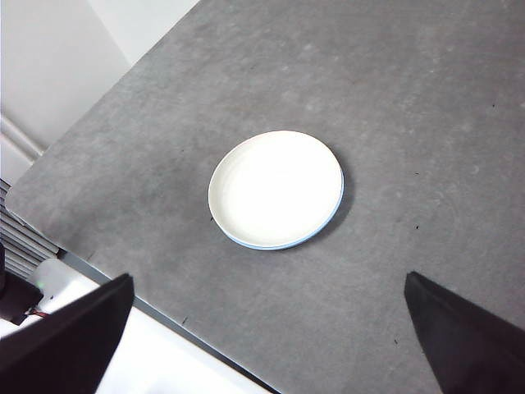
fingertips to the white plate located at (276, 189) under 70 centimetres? Yes.
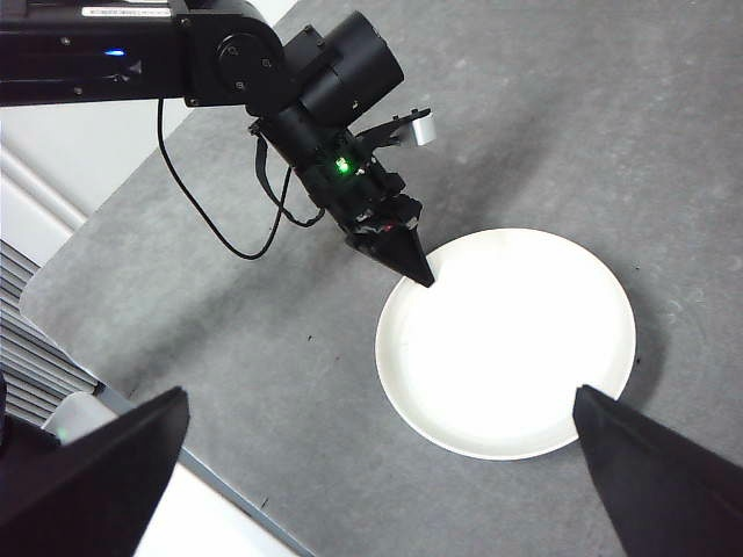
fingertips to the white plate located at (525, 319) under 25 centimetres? No.
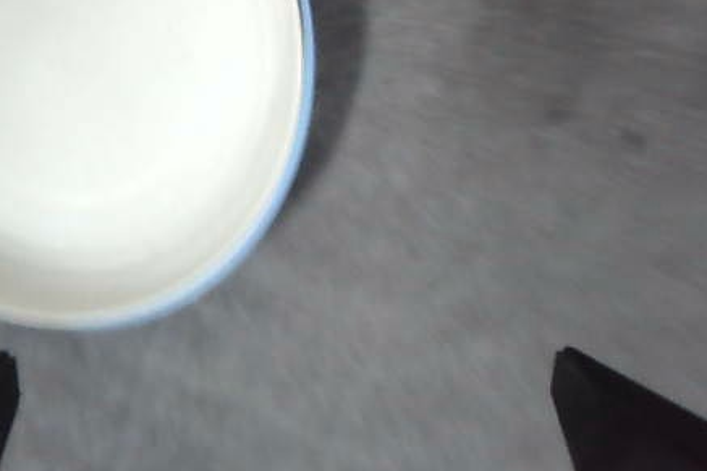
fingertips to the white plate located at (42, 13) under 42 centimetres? Yes.
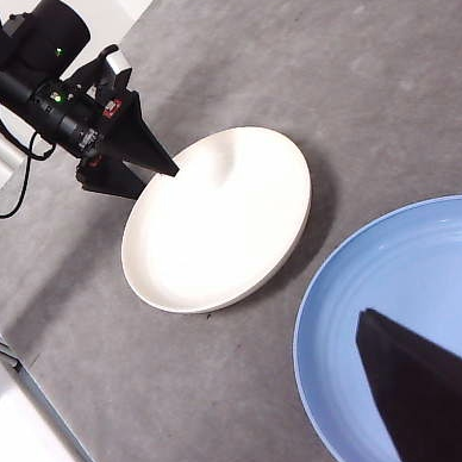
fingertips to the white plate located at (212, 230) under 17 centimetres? No.
